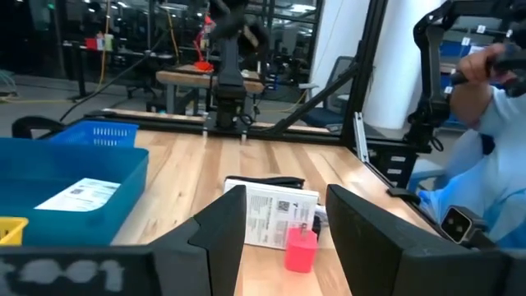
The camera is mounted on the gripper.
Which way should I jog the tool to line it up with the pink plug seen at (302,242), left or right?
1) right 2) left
1
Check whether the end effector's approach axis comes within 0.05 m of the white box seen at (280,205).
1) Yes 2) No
2
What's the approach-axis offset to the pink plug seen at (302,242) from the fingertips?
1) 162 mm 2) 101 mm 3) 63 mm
1
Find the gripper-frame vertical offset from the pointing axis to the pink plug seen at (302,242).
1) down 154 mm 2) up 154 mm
1
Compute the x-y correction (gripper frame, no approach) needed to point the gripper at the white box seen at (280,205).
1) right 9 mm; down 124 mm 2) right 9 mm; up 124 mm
1
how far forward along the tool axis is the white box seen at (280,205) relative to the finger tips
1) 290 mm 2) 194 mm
2
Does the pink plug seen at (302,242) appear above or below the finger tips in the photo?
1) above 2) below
2
